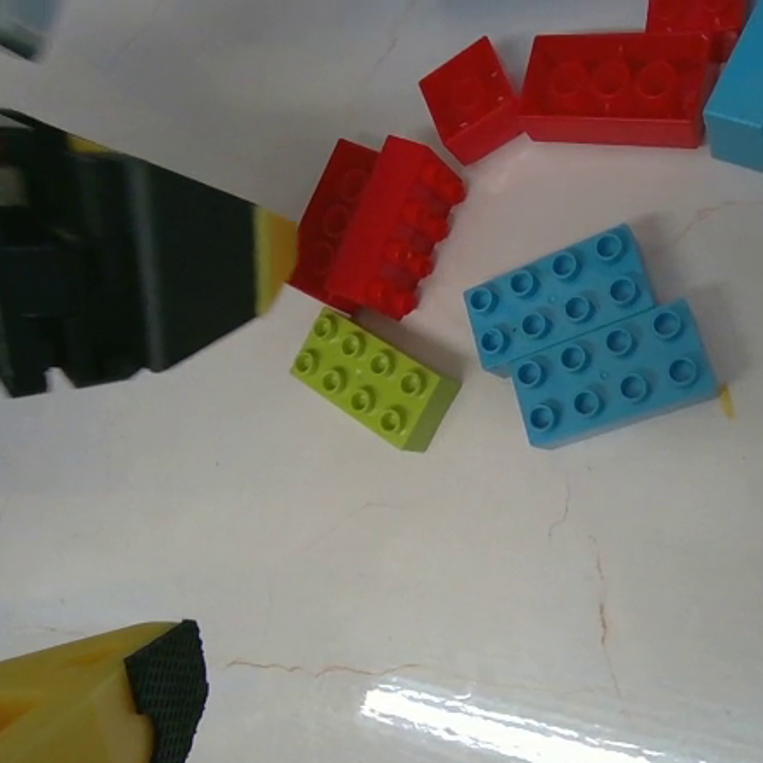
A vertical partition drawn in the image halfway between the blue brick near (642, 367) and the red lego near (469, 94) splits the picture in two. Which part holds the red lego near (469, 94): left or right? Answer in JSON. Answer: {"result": "left"}
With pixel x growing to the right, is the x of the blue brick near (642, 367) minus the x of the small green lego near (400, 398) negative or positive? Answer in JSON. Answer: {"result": "positive"}
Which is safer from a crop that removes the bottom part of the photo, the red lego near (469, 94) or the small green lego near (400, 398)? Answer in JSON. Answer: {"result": "the red lego"}
